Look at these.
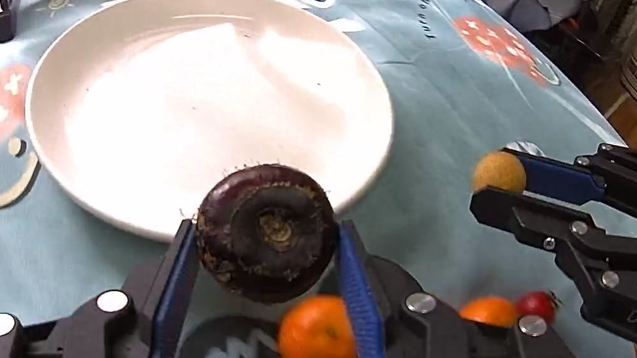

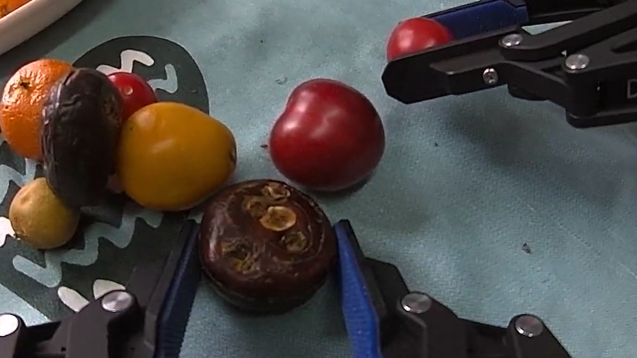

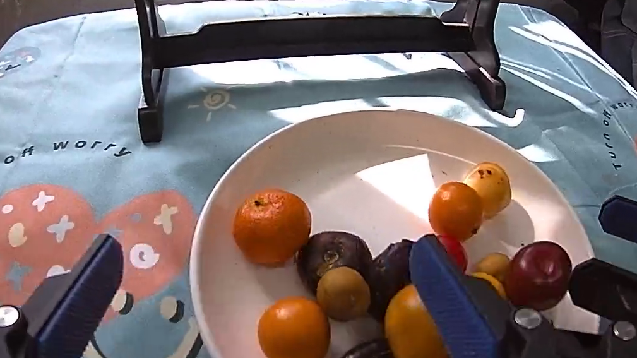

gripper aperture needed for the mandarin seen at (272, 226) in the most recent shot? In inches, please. 1.6
